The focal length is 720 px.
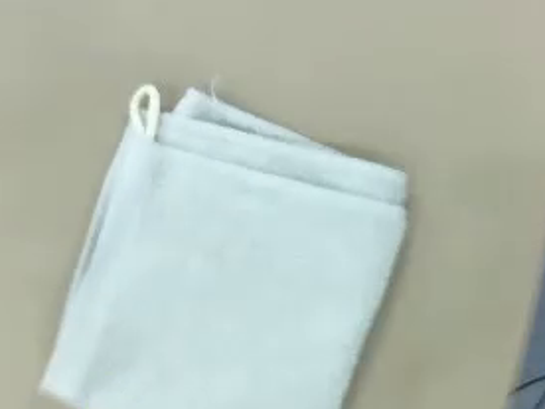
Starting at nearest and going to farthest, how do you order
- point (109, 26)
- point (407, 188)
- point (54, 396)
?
point (54, 396)
point (407, 188)
point (109, 26)

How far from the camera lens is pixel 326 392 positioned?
0.39 meters

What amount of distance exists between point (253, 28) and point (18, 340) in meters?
0.25

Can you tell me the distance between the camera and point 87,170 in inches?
17.66

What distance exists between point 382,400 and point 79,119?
0.26 m

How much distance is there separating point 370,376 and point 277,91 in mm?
183

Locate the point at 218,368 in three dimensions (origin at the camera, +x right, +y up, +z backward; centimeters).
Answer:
(-3.1, -9.1, -39.3)

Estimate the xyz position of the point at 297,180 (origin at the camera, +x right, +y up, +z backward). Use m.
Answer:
(0.014, 0.014, -0.409)

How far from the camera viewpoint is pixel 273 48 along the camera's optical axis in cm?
44.7

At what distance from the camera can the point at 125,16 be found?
45.9 cm

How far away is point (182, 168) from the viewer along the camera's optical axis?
418 mm

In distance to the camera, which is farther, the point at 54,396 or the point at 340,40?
the point at 340,40

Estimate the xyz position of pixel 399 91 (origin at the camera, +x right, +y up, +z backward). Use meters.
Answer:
(0.078, 0.070, -0.437)

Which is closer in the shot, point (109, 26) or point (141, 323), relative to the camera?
point (141, 323)

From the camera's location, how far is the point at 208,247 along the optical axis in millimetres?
405

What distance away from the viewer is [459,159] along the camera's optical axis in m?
0.43

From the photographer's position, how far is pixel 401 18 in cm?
44.3

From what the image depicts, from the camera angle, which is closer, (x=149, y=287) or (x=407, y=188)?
(x=149, y=287)

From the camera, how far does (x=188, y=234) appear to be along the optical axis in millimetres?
407

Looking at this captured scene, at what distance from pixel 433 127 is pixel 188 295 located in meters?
0.18

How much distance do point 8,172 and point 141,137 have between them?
10.1 cm

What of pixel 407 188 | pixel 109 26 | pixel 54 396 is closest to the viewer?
pixel 54 396

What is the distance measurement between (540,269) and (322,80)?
7.03 inches
